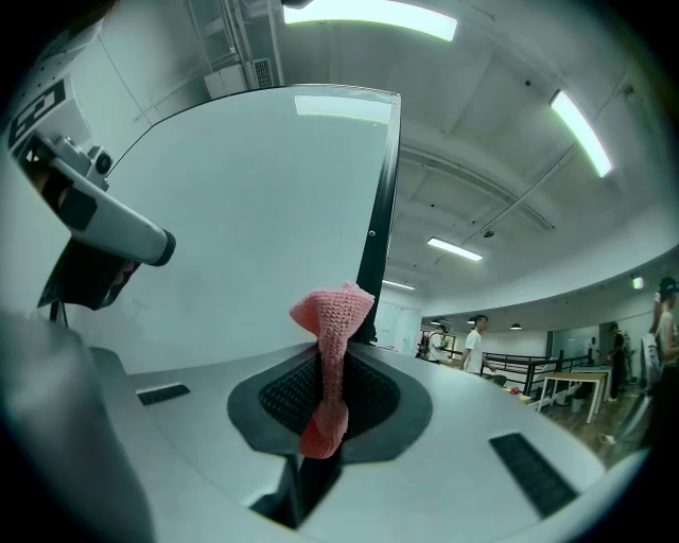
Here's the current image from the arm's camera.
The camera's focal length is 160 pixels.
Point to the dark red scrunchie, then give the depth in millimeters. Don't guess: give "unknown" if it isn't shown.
unknown

What's the depth to the point at (301, 202)? Answer in a sentence.
Its depth is about 154 mm.

How far away from the viewer does the cloth sit? Tell me briefly. Don't guess: give "unknown" if it isn't shown.
80 mm.

The point at (254, 323) or the point at (401, 189): which one is nearer the camera? Tell me briefly.
Looks like the point at (254, 323).

